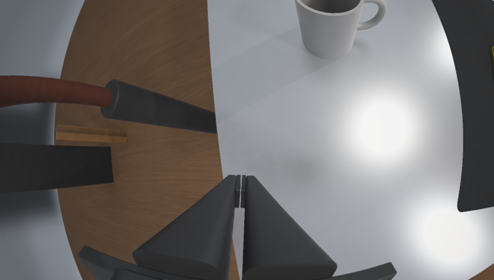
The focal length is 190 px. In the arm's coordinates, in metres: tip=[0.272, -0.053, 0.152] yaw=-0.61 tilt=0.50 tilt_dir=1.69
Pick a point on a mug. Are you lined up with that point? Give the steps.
Mug: at (333, 28)
Where the gripper would land: (278, 166)
Offset right in the image ≈ 0.066 m
Offset up in the image ≈ 0.135 m
Image right, in the arm's axes = (cos(yaw), sin(yaw)) = (cos(-0.61), sin(-0.61)) = (0.820, -0.573)
Image up, in the arm's axes = (-sin(yaw), cos(yaw)) = (0.573, 0.820)
Move = offset right * image right + offset up * image up = 0.066 * (0.820, -0.573) + 0.135 * (0.573, 0.820) = (0.131, 0.073) m
Target = tip + move = (0.272, -0.053) + (0.131, 0.073) = (0.403, 0.020) m
Length of the move = sqrt(0.131^2 + 0.073^2) = 0.150 m
Lined up (within 0.02 m)? 0.150 >= 0.02, so no
